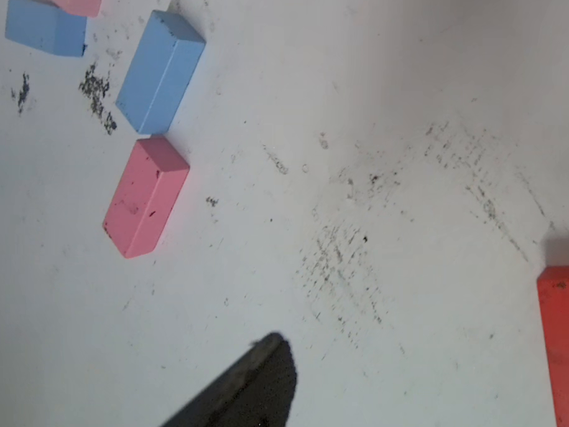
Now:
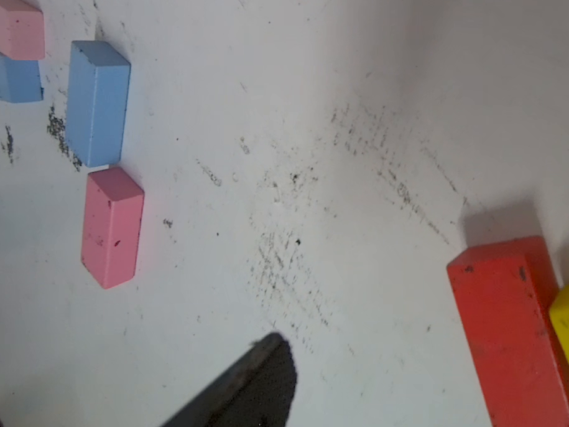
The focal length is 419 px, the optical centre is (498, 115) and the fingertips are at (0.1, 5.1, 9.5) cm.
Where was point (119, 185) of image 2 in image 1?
[165, 157]
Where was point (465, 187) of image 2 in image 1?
[553, 213]
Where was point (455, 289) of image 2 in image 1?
[542, 301]
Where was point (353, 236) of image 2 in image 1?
[427, 242]
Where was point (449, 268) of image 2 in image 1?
[539, 281]
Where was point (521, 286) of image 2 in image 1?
out of view
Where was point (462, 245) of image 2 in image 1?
[542, 264]
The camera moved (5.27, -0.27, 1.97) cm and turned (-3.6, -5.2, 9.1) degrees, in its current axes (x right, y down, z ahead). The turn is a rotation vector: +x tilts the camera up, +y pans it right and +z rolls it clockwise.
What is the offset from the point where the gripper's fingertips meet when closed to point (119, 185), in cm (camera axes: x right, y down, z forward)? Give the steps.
Same point in image 1: (165, 157)
Lens distortion: small
Without the rotation = (165, 157) rotated by (3.6, 5.2, -9.1) degrees = (233, 174)
Disparity in x = 233 - 119 = 114 px
Pixels from centre = 233 - 498 = -265 px
Depth = (focal length * move right - pixels from centre * move ahead) / disparity = (419 * 5.27 - (-265) * 1.97) / 114 = (2208.13 - (-522.05)) / 114 = 2730.18 / 114 = 23.9 cm
Right of the camera ~ -21.7 cm
Down from the camera ~ 3.7 cm
Offset = (right, down, depth) - fingertips = (-21.7, 3.7, 23.9) - (0.1, 5.1, 9.5) = (-21.8, -1.4, 14.4) cm
Would the fingertips close on that exact spot? no
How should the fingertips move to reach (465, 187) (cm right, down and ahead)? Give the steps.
Same point in image 1: (553, 213)
Lens distortion: small
Without the rotation = (553, 213) rotated by (3.6, 5.2, -9.1) degrees = (604, 174)
Disparity in x = 604 - 465 = 139 px
Pixels from centre = 604 - 498 = 106 px
Depth = (focal length * move right - pixels from centre * move ahead) / disparity = (419 * 5.27 - 106 * 1.97) / 139 = (2208.13 - 208.82) / 139 = 1999.31 / 139 = 14.4 cm
Right of the camera ~ -1.1 cm
Down from the camera ~ 2.3 cm
Offset = (right, down, depth) - fingertips = (-1.1, 2.3, 14.4) - (0.1, 5.1, 9.5) = (-1.2, -2.8, 4.9) cm
Would the fingertips close on that exact spot? no
